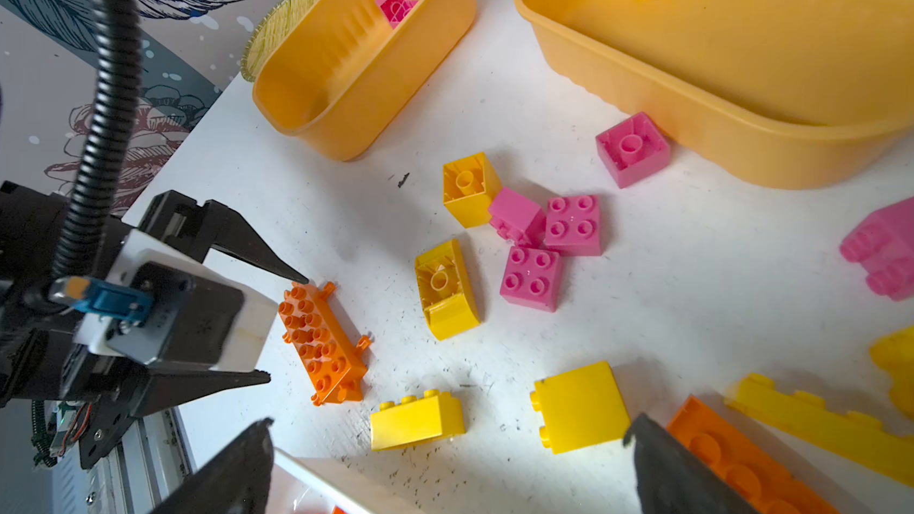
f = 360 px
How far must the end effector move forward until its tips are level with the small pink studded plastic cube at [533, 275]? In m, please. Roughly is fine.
about 0.13m
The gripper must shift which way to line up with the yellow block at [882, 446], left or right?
right
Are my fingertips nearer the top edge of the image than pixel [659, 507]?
yep
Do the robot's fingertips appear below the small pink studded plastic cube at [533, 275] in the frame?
yep
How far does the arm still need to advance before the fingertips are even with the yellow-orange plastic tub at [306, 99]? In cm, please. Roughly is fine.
about 39cm
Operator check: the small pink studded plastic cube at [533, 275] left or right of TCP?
right
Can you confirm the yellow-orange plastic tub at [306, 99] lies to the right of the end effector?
nope
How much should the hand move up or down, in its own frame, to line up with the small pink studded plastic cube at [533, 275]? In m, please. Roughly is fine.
0.04m down
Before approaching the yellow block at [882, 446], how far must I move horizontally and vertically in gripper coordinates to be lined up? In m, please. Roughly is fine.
0.16m right, 0.04m down
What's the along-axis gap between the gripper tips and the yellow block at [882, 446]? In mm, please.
about 21mm
